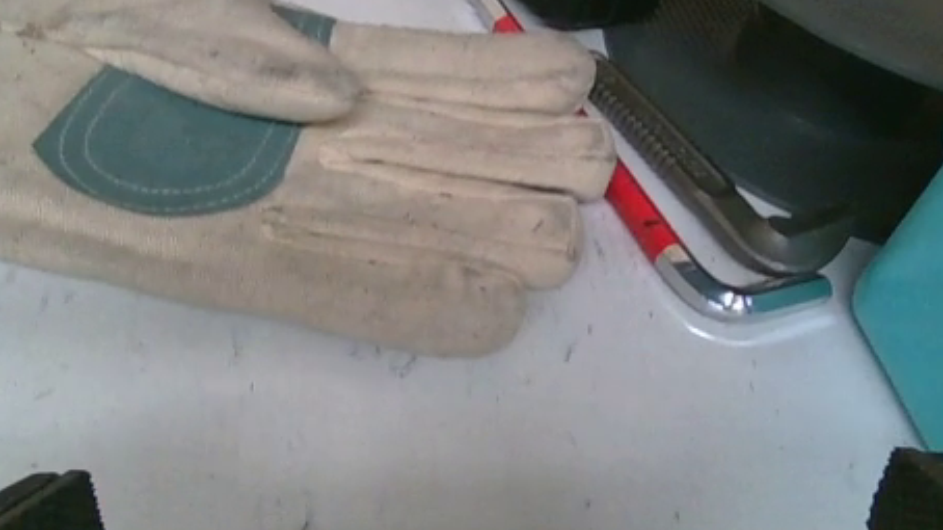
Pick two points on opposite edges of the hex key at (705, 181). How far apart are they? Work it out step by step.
Actual size ≈ 9.1 cm
Endpoints: (609, 122), (832, 259)
Size in the image = √((832 - 609)² + (259 - 122)²) = 262 px
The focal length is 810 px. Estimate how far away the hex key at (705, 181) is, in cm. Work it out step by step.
Distance from the camera = focal length · actual size / size in the image = 810 · 9.1 / 262 = 28.1 cm
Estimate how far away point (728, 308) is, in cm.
23.9
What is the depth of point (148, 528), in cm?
16.6
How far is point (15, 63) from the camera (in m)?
0.239
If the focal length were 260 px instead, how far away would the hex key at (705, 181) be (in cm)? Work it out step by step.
Distance from the camera = focal length · actual size / size in the image = 260 · 9.1 / 262 = 9.0 cm
